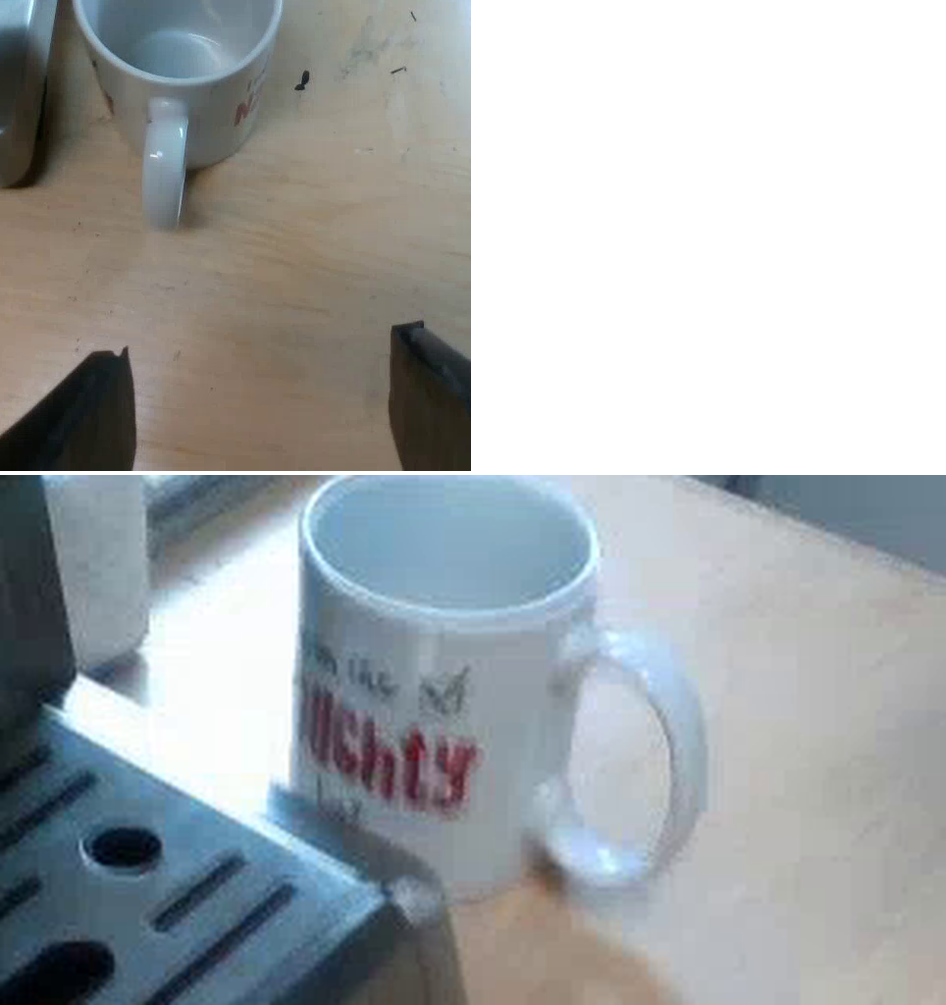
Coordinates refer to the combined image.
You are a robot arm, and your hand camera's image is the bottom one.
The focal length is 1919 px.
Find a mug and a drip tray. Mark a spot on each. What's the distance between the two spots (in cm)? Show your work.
Mug: at (439, 673), depth ≈ 48.6 cm
Drip tray: at (198, 901), depth ≈ 44.7 cm
Offset across the image ≈ 8.0 cm
Depth offset = 48.6 - 44.7 = 3.9 cm
Straight-line distance = √(offset across the image² + depth offset²) = √(8.0² + 3.9²) = 8.9 cm
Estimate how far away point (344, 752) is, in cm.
51.8
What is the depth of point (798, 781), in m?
0.59
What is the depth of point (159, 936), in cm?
43.8
